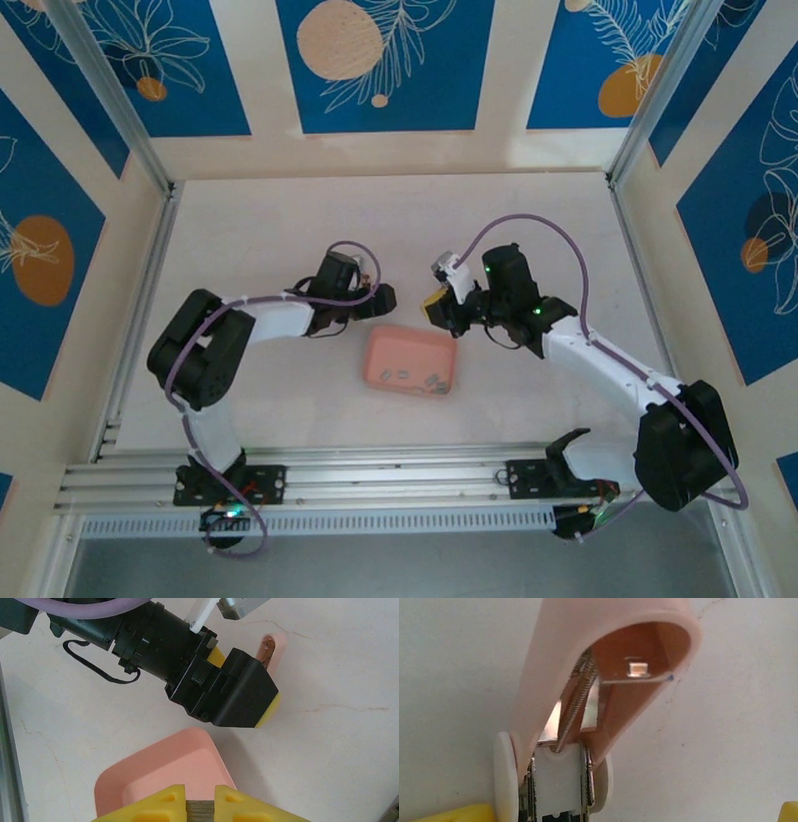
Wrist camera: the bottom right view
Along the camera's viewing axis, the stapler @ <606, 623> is 44 millimetres out.
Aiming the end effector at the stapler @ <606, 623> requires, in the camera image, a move up.
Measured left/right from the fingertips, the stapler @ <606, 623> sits 5 millimetres to the left.
